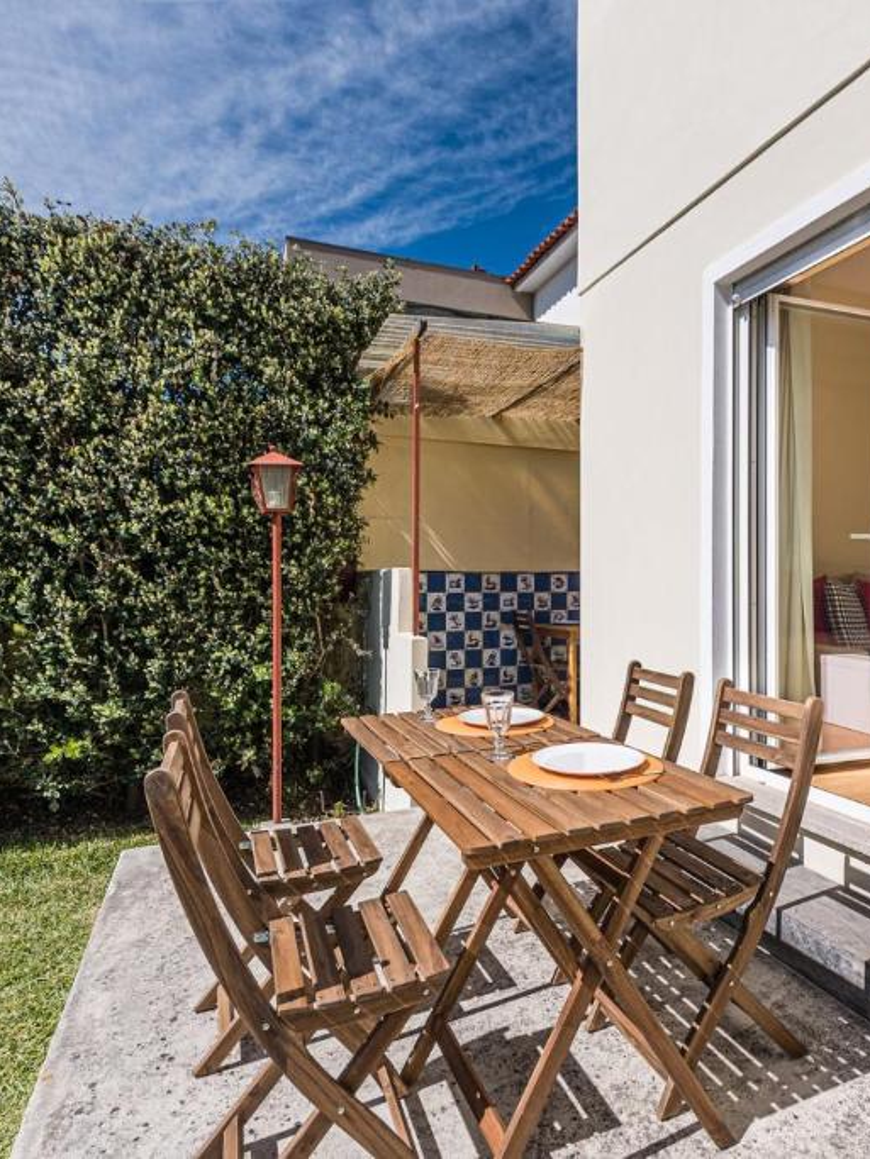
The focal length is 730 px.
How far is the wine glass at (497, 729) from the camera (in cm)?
237.3
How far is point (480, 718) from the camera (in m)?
2.666
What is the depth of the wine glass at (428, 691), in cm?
295.9
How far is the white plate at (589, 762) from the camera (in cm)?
212.5
